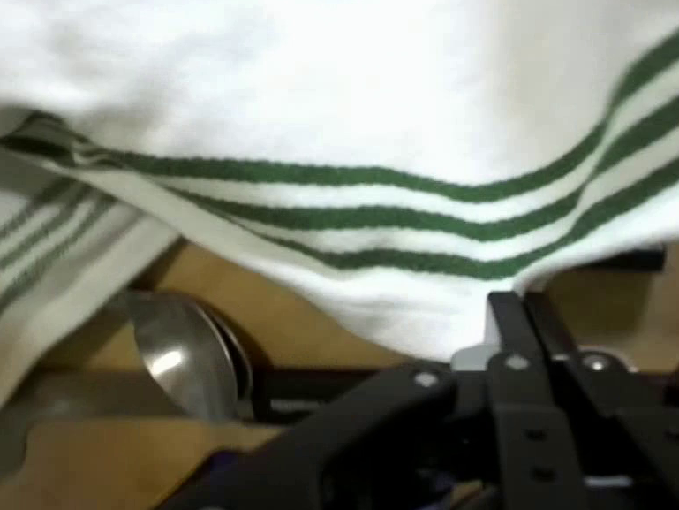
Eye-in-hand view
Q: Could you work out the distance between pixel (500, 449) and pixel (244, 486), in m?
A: It's about 0.037 m.
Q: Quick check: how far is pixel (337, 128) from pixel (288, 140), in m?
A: roughly 0.016 m
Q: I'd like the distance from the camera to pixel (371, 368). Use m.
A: 0.271 m, roughly.
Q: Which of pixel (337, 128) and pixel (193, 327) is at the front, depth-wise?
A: The nearer one is pixel (337, 128).
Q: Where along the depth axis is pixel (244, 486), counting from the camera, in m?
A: 0.093 m or so.
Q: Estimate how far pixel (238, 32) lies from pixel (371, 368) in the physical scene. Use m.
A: About 0.141 m, straight-line.
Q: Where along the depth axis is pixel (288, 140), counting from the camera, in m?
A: About 0.202 m from the camera.
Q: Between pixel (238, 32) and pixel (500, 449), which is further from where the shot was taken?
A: Pixel (238, 32), I'd say.
